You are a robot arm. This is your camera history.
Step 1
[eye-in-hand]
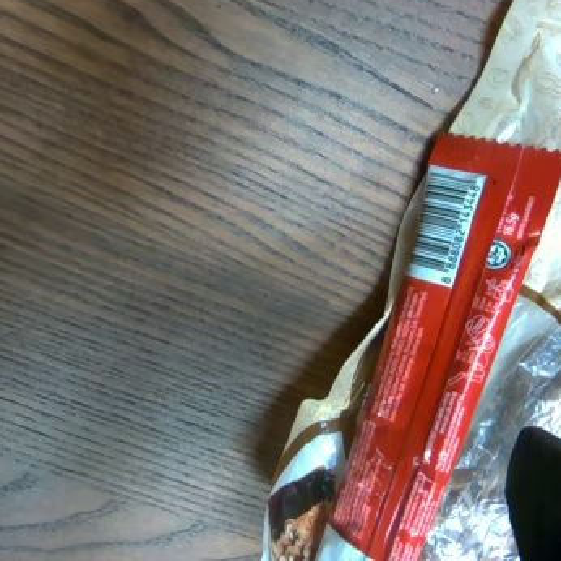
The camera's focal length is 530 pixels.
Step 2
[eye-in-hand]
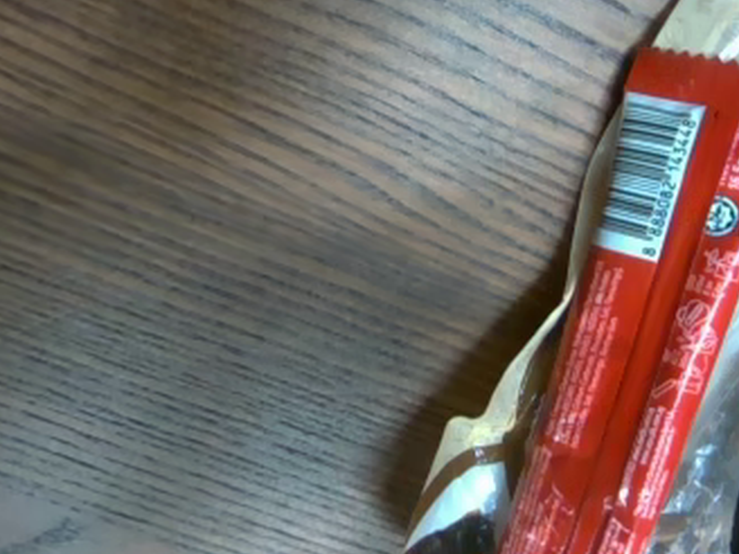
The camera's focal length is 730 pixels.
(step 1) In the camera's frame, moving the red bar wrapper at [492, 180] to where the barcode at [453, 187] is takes 0.3 in left, 0.0 in down and 0.2 in forward.
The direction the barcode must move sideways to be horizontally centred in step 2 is left.
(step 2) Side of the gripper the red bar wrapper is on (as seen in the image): right
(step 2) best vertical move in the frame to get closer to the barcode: up
